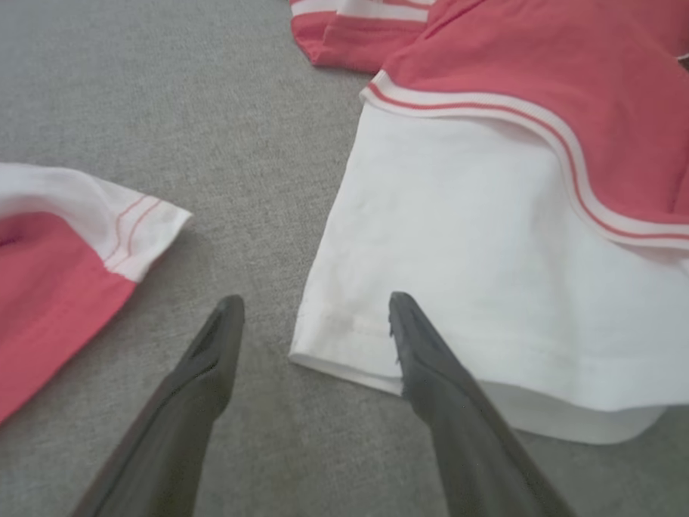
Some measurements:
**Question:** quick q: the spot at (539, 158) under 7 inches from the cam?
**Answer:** yes

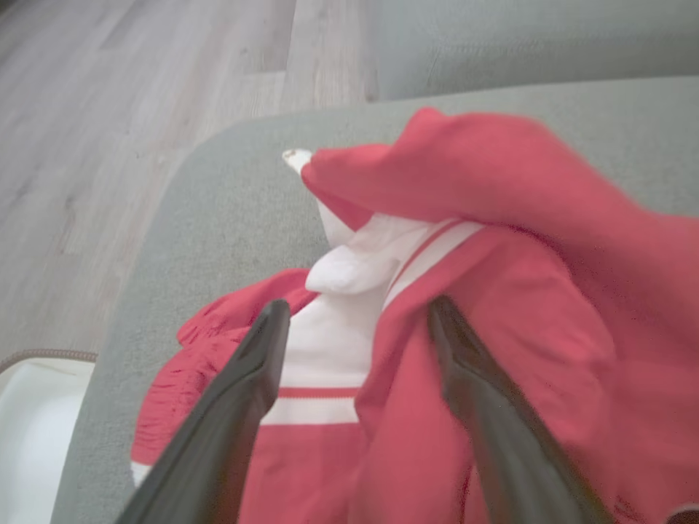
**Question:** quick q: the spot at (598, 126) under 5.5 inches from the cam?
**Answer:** no

